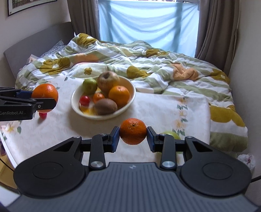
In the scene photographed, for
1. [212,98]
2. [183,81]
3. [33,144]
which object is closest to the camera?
[33,144]

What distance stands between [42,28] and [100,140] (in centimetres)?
171.2

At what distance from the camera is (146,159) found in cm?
23.6

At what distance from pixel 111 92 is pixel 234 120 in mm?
507

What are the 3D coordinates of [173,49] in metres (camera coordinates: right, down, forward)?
(0.512, -0.640, 1.357)

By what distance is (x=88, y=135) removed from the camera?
11.07 inches

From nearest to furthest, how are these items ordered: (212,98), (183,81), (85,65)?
(212,98) < (183,81) < (85,65)

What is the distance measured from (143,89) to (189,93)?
299mm

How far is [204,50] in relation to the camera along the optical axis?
105.8cm

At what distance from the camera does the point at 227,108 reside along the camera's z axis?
445mm

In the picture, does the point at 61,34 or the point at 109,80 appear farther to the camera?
the point at 61,34

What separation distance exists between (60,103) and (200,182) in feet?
1.408

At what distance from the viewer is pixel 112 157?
239 millimetres

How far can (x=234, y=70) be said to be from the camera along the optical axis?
0.829 metres

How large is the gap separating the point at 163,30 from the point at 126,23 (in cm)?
49.5

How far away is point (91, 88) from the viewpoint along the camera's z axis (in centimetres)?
36.7

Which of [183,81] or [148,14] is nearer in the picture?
[183,81]

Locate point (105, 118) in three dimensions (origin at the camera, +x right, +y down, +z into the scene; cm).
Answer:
(-6.9, 4.5, 30.0)

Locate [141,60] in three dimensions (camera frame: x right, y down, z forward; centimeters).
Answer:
(8.5, -34.7, 102.1)

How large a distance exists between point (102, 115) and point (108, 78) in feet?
0.381

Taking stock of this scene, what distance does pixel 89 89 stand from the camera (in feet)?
1.204

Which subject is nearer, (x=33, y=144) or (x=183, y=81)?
(x=33, y=144)

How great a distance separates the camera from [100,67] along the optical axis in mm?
846
